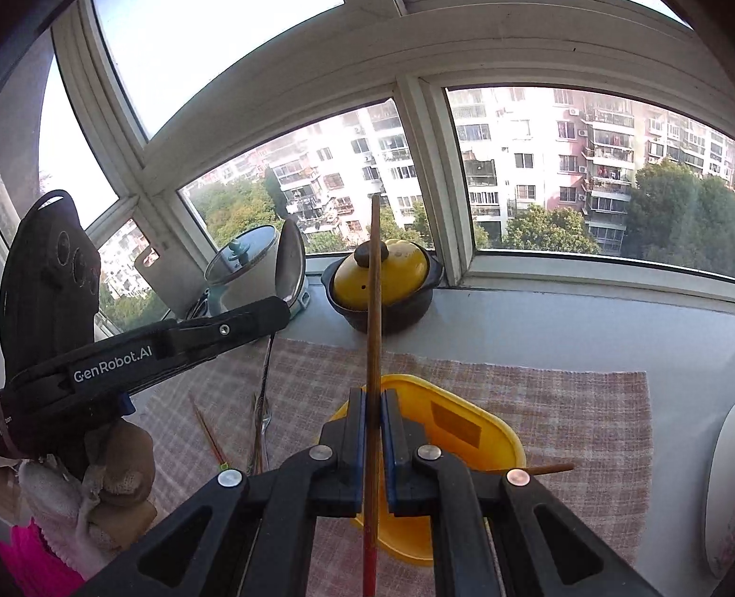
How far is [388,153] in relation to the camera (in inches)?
16.37

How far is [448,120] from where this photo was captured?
13.12 inches

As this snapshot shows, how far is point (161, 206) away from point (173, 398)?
0.51 metres

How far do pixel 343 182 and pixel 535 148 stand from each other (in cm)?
32.2

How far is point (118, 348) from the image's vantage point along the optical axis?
2.88 inches

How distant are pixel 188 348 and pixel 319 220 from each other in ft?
1.67

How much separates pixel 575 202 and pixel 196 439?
2.428 feet

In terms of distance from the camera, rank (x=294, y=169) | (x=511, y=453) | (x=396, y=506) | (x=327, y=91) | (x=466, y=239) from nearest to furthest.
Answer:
(x=396, y=506)
(x=511, y=453)
(x=327, y=91)
(x=466, y=239)
(x=294, y=169)

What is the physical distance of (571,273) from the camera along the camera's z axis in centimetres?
39.1

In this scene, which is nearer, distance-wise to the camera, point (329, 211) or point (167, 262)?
point (329, 211)

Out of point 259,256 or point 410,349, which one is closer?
point 410,349

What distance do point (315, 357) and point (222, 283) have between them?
0.20 m

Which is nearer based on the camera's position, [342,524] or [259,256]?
[342,524]

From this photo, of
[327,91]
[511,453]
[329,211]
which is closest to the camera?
[511,453]

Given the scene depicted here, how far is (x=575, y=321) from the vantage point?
1.158ft

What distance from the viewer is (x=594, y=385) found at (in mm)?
271

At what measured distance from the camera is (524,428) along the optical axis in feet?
0.91

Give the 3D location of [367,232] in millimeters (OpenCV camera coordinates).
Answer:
(-1, -128, 554)

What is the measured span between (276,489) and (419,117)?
1.250 feet

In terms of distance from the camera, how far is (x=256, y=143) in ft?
1.45

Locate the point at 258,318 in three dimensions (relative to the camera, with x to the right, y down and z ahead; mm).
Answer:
(-55, 10, 139)

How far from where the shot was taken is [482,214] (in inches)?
17.00

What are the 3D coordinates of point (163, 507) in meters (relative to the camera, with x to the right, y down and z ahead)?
(-0.361, 0.355, 0.312)
